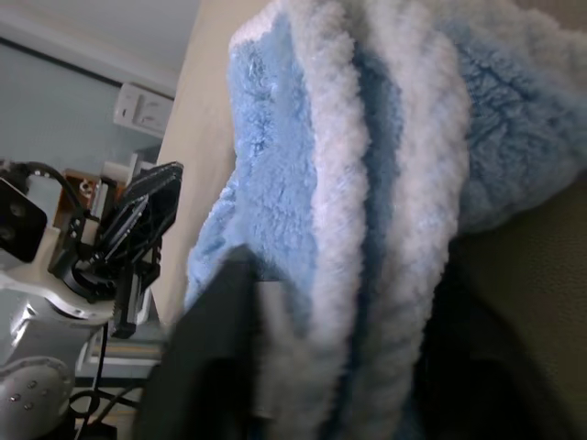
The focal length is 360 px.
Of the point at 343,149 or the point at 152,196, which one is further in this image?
the point at 152,196

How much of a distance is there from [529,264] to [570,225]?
11 millimetres

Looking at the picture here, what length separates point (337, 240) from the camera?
0.060 m

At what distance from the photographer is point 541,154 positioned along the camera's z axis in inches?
2.61

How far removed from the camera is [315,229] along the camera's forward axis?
0.064m

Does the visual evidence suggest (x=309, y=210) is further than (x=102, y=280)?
No

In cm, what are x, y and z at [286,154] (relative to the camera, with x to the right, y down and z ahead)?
(0.0, -1.4, 7.6)

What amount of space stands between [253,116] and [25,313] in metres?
0.246

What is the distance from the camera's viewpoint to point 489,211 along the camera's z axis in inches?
2.85

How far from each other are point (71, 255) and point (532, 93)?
0.232m

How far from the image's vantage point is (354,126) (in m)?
0.060

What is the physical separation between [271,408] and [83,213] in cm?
20.9

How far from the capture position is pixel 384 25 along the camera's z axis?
0.065 metres

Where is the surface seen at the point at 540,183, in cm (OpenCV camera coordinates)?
(4.9, -0.7, 6.9)

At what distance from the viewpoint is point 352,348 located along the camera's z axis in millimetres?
62

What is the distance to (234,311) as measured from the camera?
6.4 cm

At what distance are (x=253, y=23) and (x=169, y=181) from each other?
102 mm

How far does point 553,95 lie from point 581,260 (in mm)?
33

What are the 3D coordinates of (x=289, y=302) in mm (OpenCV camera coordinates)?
(0, 15, 66)

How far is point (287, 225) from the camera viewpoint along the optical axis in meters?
0.073
